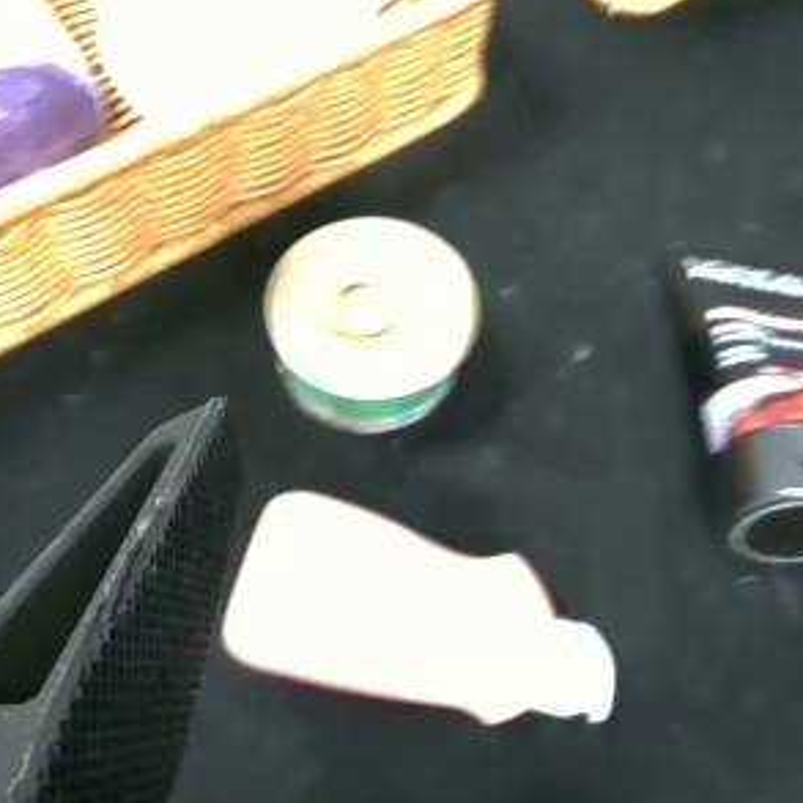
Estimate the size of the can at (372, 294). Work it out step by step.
Real span ≈ 7.1 cm
Edge pixels: (372, 217), (372, 431)
Span in the image = 431 − 217 = 214 px
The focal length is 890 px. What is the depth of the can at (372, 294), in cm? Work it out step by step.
Distance from the camera = focal length × real span / span in the image = 890 × 7.1 / 214 = 29.5 cm
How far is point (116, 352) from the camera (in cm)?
30.2
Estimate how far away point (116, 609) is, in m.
0.083
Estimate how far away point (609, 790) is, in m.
0.273
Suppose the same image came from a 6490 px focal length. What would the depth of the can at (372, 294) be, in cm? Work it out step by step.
Distance from the camera = focal length × real span / span in the image = 6490 × 7.1 / 214 = 215.3 cm
